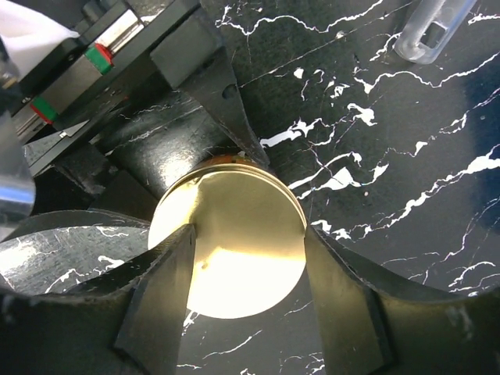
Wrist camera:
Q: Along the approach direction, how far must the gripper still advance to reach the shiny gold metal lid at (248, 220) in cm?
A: 0.5 centimetres.
